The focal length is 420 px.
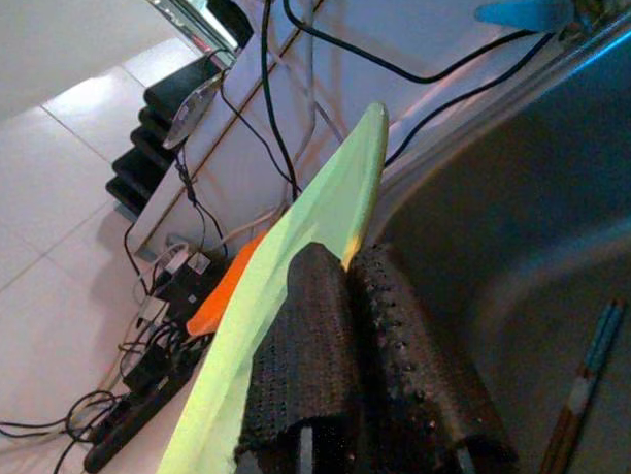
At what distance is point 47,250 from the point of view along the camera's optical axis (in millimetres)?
863

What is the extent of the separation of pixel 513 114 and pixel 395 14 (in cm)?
16.6

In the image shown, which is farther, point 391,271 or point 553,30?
point 553,30

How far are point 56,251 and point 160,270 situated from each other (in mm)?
222

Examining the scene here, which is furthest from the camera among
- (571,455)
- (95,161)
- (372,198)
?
(95,161)

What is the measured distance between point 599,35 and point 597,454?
1.043 ft

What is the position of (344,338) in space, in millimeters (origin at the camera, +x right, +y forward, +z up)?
(5, 64, -16)

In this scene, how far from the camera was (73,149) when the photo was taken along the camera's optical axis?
0.970m

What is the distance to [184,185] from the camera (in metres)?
0.721

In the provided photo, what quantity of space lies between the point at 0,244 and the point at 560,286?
3.194 feet

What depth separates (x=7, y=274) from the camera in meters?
0.810

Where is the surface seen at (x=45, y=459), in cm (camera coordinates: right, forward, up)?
(-47.3, 72.6, -38.9)

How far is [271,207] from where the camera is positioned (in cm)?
68.2

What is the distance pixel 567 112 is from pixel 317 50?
0.278 m

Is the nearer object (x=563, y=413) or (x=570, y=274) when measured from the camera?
(x=563, y=413)

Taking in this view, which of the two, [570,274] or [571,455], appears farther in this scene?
[570,274]

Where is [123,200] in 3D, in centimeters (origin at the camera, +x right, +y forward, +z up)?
(-42.4, 90.2, 8.0)

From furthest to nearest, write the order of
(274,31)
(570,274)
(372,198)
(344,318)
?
(274,31)
(570,274)
(372,198)
(344,318)

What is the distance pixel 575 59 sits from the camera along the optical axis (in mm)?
329

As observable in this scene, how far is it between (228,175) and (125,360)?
46.8 centimetres

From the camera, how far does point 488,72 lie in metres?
0.421

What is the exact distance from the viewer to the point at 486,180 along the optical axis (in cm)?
40.3

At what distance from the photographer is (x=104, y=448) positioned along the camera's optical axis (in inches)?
25.85
